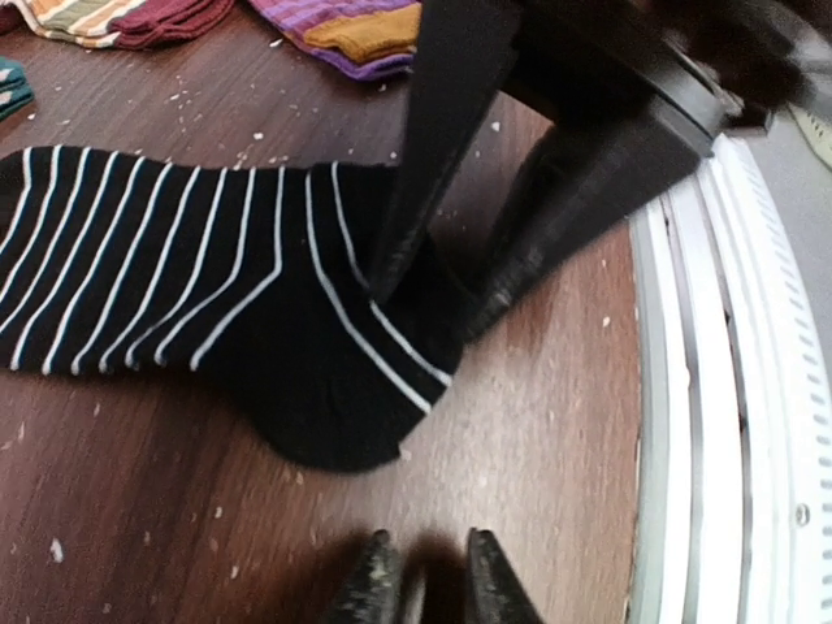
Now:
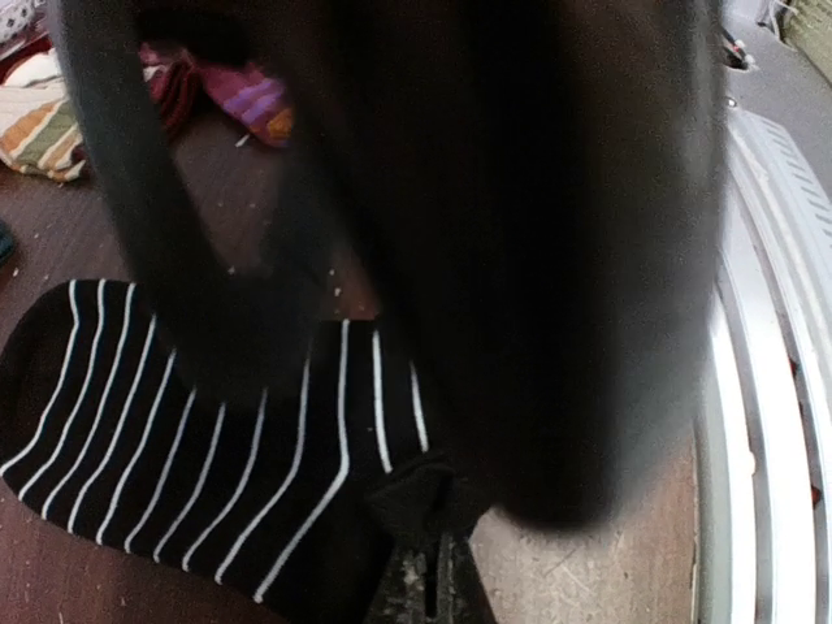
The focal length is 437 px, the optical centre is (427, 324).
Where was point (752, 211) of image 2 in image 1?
[706, 195]
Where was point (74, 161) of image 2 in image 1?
[109, 31]
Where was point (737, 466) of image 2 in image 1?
[676, 376]
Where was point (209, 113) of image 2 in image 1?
[247, 17]
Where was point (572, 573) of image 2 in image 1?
[534, 427]
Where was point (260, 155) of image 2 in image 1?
[292, 57]
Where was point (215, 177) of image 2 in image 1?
[248, 65]
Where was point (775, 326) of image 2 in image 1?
[714, 282]
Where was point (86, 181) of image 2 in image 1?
[117, 50]
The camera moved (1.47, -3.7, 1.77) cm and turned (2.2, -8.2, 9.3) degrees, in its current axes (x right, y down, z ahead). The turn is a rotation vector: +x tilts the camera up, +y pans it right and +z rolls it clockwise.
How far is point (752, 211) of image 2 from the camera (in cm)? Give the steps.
Match in image 1: (706, 195)
Lens distortion: too large to triangulate
Depth ≈ 16.5 cm
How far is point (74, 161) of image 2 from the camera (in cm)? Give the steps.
Match in image 1: (109, 31)
Lens distortion: too large to triangulate
Depth ≈ 16.0 cm
